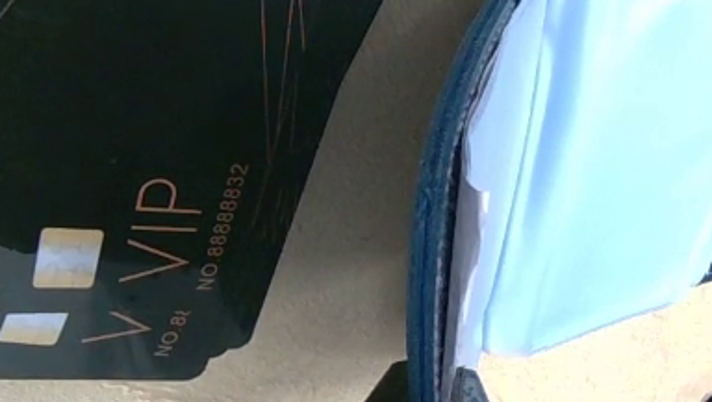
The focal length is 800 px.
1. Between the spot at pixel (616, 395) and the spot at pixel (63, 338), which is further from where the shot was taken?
the spot at pixel (616, 395)
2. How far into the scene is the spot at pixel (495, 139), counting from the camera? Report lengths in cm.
about 14.8 cm
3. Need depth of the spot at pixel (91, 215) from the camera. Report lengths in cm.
about 12.3 cm
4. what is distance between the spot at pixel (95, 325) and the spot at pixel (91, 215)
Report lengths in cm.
about 2.1 cm
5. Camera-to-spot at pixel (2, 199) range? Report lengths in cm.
about 11.7 cm
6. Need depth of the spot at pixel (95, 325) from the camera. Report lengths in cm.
about 13.5 cm
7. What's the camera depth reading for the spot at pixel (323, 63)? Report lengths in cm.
about 12.7 cm
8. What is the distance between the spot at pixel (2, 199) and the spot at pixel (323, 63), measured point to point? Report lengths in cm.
about 4.9 cm
